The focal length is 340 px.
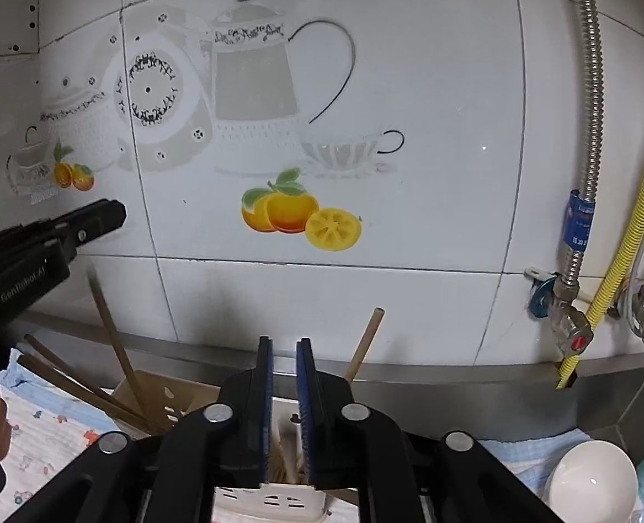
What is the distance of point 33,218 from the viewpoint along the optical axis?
0.313 metres

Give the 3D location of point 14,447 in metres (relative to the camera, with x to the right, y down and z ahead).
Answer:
(-0.424, 0.269, 0.273)

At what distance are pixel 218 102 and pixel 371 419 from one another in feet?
0.822

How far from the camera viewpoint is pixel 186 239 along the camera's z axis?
0.987ft

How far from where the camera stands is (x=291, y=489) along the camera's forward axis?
226 millimetres

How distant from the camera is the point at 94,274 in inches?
13.30

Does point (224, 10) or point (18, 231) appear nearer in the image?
point (18, 231)

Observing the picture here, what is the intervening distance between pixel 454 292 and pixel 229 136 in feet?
0.774

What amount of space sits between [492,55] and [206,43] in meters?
0.223

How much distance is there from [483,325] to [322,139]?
0.229 m

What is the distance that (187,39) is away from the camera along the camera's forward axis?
216 millimetres

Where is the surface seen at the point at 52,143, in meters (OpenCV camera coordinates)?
(-0.286, -0.131, 0.265)

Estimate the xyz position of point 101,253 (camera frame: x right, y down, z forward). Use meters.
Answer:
(-0.244, -0.009, 0.322)

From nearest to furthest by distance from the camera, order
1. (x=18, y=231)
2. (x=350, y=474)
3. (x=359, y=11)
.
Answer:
(x=350, y=474) < (x=18, y=231) < (x=359, y=11)

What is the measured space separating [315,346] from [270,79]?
0.828 ft

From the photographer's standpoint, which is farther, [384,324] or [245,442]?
[384,324]

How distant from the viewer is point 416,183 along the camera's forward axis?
0.836 ft

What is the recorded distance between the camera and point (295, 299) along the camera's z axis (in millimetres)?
316

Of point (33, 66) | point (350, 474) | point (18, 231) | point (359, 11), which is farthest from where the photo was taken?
point (33, 66)

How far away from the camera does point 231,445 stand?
6.9 cm

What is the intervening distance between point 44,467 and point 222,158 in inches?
17.57

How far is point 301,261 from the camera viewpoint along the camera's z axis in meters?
0.298

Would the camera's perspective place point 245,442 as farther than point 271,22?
No
